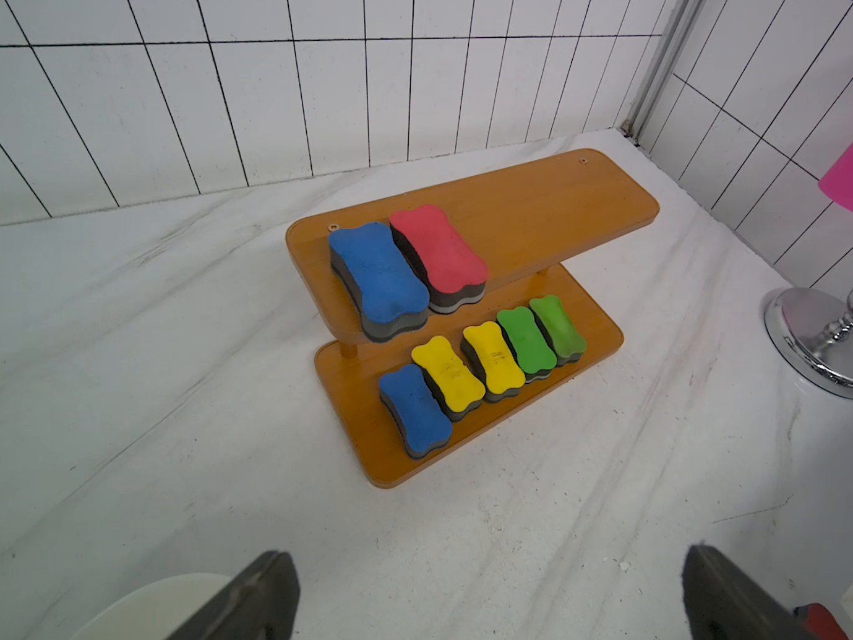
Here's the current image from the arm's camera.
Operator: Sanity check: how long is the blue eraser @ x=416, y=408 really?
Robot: 0.068 m
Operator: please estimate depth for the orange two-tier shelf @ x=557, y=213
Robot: 0.323 m
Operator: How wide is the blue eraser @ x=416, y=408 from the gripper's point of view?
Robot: 0.035 m
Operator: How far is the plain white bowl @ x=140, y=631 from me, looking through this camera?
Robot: 0.216 m
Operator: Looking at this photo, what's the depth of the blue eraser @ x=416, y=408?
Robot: 0.333 m
